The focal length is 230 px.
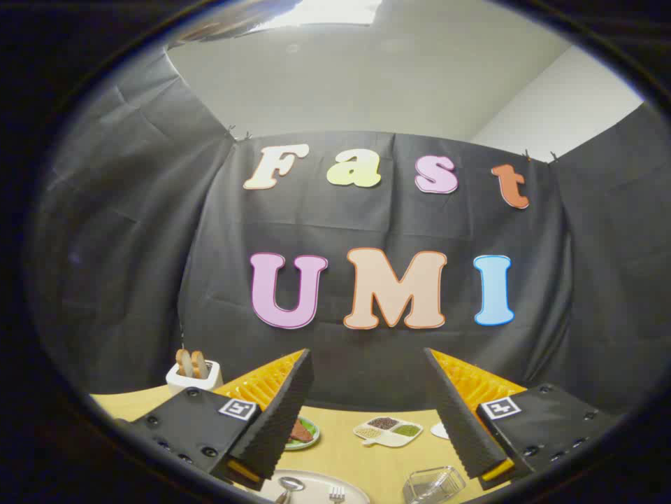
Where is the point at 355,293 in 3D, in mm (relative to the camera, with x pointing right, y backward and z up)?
(65, -758, -160)

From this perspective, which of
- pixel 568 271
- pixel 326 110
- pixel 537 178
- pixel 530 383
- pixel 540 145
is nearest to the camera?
pixel 530 383

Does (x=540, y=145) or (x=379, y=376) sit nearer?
(x=379, y=376)

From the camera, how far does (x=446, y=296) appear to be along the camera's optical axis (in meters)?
0.71

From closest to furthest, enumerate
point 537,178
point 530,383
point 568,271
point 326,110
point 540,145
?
point 530,383 < point 568,271 < point 537,178 < point 540,145 < point 326,110

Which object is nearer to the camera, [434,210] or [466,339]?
[466,339]

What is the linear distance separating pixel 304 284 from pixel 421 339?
0.46 meters

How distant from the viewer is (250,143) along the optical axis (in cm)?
109.6

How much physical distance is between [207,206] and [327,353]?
892 millimetres

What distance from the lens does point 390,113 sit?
6.689ft

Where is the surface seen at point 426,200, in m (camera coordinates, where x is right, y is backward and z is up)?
(0.358, -0.846, 0.242)

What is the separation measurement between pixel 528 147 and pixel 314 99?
212.7 cm

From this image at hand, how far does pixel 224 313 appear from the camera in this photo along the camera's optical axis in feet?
2.58

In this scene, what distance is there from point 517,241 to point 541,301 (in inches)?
11.97

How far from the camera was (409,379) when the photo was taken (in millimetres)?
636

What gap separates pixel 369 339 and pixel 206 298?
661 millimetres

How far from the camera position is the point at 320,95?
189.2 cm

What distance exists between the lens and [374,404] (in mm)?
622

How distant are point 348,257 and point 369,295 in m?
0.17

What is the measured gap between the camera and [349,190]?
90.5cm

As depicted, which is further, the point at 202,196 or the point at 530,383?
the point at 202,196

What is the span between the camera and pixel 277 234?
0.87 m

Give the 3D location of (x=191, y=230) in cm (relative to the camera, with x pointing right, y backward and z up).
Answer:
(-68.0, -91.8, 11.9)
